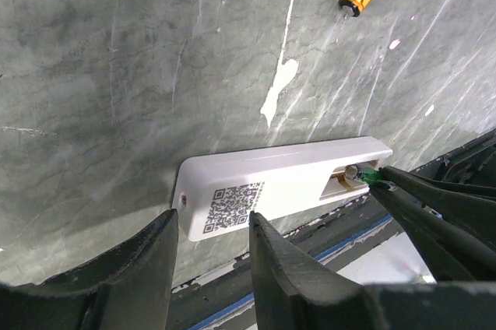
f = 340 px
### How far does the gold battery lie from the point of view of this shot? I need it in cm. Just the number.
14.0

### Is the target, the gold battery, left or right of where the fingers are?
right

